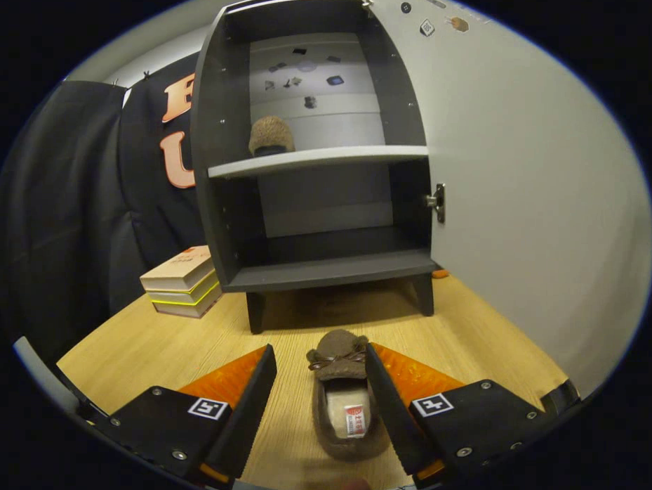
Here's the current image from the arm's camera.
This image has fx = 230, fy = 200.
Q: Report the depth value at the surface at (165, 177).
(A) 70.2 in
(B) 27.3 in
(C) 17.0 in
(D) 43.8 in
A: B
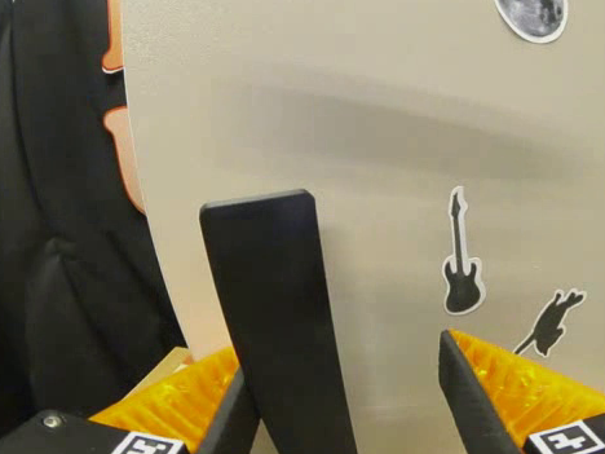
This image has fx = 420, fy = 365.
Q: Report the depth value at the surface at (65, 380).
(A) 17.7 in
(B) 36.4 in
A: B
